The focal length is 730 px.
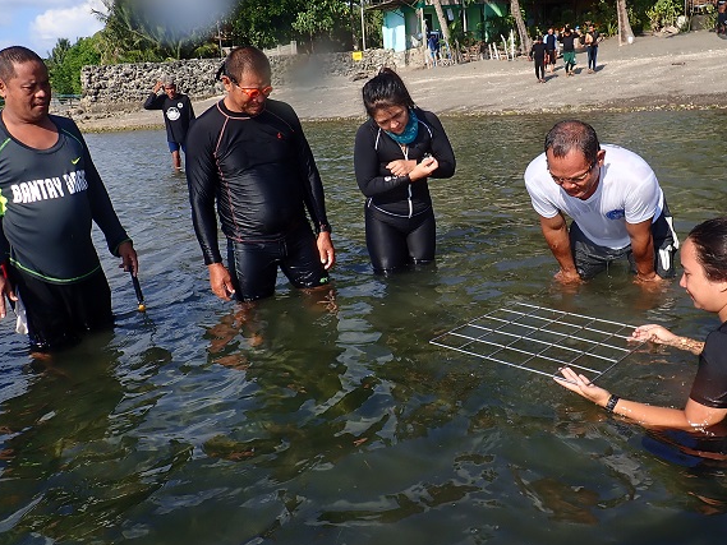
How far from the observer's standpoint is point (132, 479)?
4.01 m

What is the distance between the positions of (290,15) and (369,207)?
4398cm

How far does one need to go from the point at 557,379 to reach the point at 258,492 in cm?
164

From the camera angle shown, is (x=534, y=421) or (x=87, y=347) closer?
(x=534, y=421)

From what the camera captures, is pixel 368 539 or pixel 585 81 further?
pixel 585 81

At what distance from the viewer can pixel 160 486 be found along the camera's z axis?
153 inches

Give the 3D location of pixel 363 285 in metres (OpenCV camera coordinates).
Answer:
(0.00, 0.12, 6.96)

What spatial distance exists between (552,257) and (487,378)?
2888 millimetres

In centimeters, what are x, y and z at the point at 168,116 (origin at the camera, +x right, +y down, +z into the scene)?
(-420, -336, 1600)

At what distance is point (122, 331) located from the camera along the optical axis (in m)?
6.46

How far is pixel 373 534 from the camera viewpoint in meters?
3.27

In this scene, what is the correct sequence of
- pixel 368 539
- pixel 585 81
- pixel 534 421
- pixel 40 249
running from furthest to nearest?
pixel 585 81 > pixel 40 249 > pixel 534 421 > pixel 368 539

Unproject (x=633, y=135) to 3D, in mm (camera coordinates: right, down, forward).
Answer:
(5489, -2784, 14542)

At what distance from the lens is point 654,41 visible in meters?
29.6

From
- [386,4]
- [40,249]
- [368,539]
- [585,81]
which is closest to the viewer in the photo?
[368,539]

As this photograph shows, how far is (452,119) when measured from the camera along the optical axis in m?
24.1

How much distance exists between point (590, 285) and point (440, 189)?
5956mm

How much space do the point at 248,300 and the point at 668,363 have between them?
11.0 ft

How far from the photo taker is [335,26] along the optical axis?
48.1 meters

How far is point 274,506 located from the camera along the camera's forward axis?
3583 millimetres

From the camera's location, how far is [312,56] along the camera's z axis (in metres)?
19.3

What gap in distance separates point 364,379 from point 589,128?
88.4 inches
